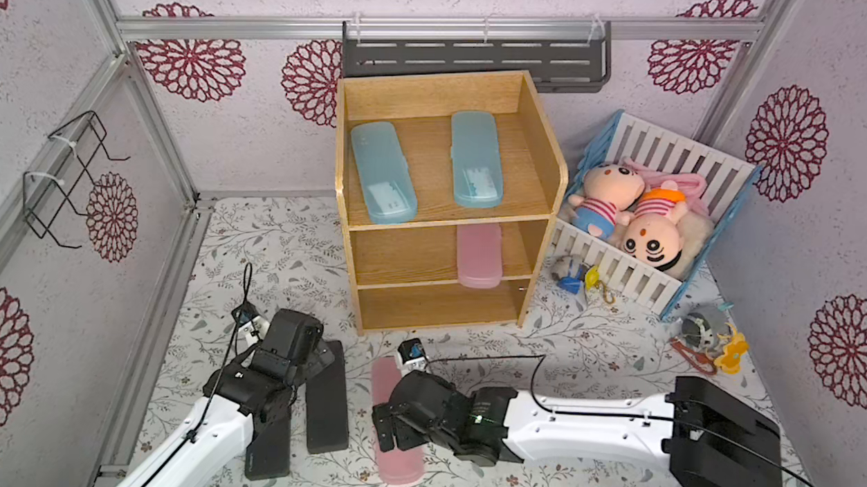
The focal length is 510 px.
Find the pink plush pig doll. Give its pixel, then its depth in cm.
(609, 189), 105.0 cm
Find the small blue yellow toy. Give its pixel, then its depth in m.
(587, 277), 1.040 m
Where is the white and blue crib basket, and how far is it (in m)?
(644, 201), 1.046 m
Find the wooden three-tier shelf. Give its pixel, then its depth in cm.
(405, 278), 87.7 cm
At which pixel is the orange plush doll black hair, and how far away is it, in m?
(660, 232), 0.985 m
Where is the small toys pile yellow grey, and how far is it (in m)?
(706, 349), 0.964 m
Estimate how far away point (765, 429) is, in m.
0.477
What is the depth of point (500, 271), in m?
0.863
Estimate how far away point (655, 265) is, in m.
0.979
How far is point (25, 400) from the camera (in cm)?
75.3
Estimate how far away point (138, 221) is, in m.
1.066
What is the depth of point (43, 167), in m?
0.764
